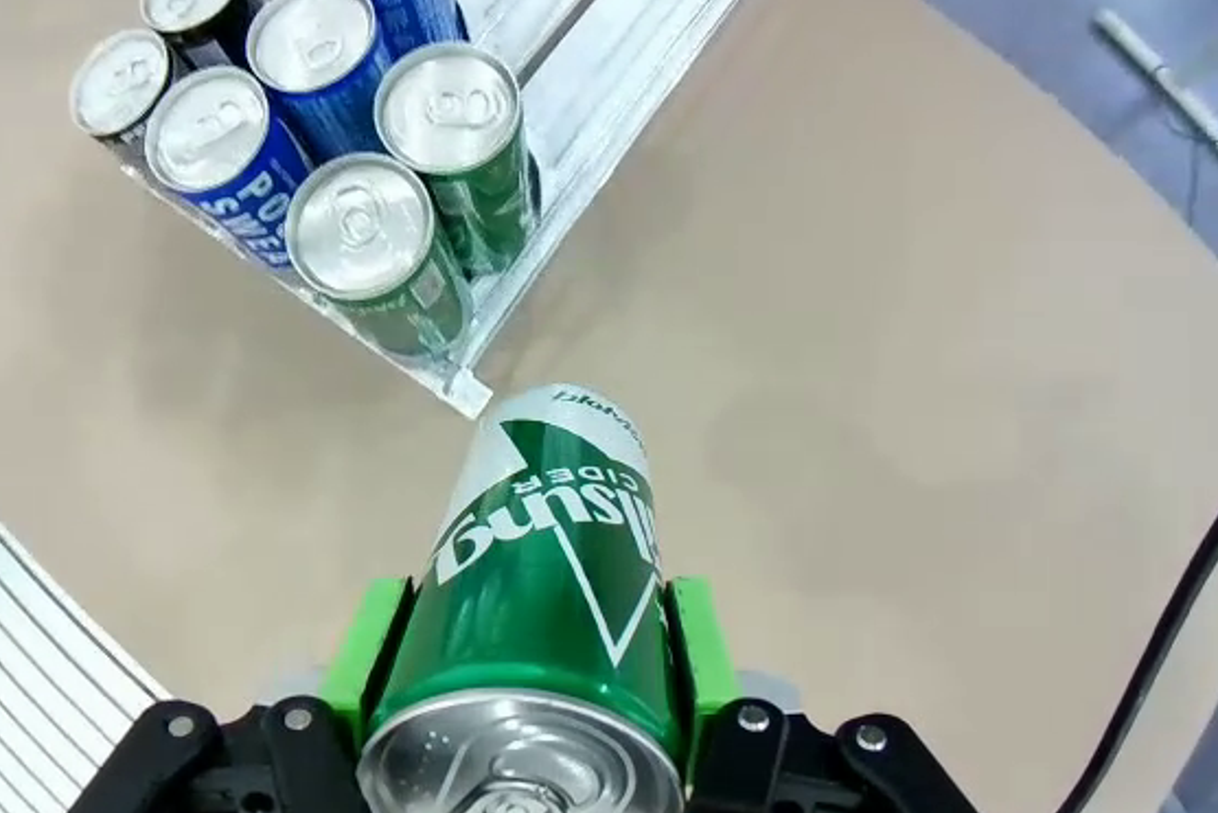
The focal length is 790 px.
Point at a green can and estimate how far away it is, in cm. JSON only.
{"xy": [364, 244], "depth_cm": 25.9}
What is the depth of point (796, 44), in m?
0.407
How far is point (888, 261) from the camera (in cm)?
39.0
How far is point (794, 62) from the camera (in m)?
0.406
